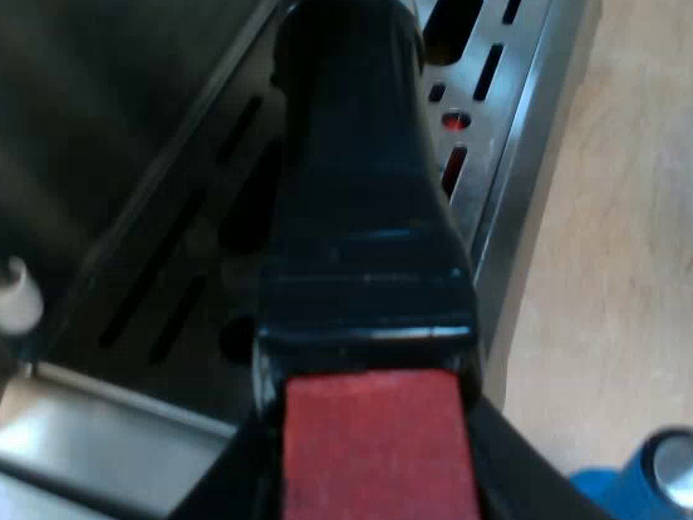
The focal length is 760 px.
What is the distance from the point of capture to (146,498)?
20.0 cm

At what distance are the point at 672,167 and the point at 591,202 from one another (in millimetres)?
45

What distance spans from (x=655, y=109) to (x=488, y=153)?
145 mm

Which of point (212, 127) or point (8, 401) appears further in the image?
point (212, 127)

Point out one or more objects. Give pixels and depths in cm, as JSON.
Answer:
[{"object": "steam wand", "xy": [9, 299], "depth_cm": 19.1}, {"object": "slotted drip tray", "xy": [516, 94], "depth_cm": 29.3}, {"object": "holder", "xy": [354, 184], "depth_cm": 10.2}, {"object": "counter", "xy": [642, 207], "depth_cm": 33.5}, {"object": "blue tamper", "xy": [674, 485], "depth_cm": 18.6}]

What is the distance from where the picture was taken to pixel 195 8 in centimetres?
26.9

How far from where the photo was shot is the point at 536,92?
294 mm

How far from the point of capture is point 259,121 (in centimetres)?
28.4

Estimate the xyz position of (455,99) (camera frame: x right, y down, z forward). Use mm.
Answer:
(41, -61, 290)

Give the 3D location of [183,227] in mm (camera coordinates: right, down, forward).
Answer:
(-54, -11, 252)

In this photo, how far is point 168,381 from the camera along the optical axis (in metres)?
0.216

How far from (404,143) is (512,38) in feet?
0.739

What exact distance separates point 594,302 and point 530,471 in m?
0.238

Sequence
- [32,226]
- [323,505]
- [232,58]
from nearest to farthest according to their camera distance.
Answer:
[323,505] < [32,226] < [232,58]

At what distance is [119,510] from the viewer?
0.199m

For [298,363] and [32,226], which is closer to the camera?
[298,363]

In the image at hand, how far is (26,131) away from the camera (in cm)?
19.8

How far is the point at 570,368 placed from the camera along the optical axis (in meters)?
0.284
